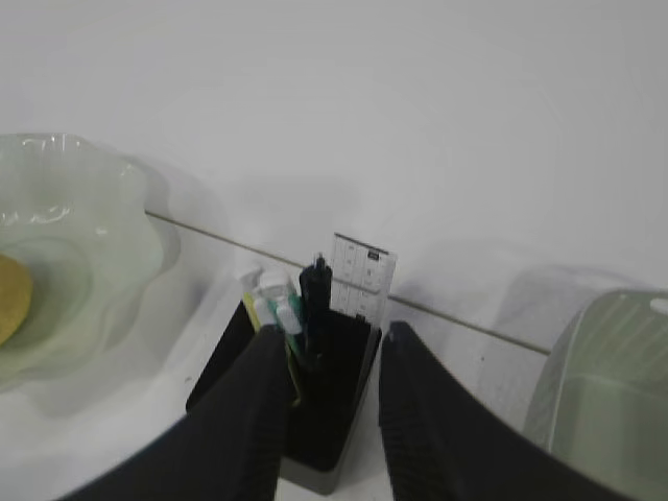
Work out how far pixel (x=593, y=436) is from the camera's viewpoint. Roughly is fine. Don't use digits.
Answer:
Thirteen inches.
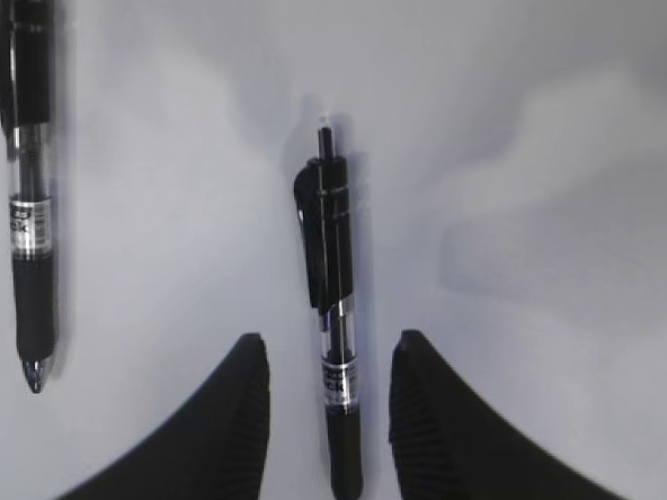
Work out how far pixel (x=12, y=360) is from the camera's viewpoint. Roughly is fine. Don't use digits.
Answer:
Eight inches.
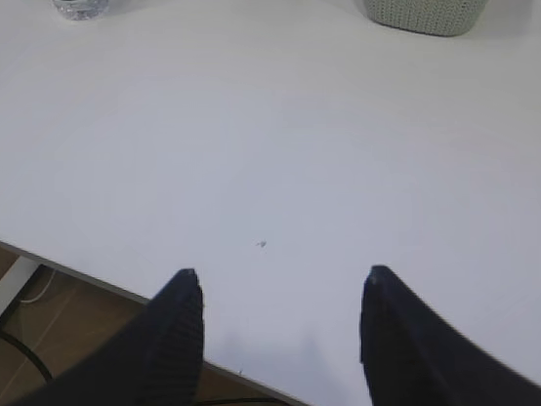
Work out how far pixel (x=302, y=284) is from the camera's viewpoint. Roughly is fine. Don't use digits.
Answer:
Fourteen inches.
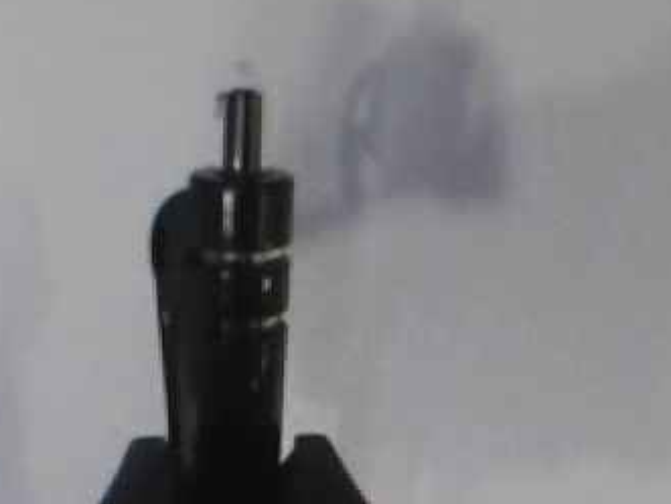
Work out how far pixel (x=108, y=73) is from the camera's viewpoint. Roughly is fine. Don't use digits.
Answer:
Six inches.
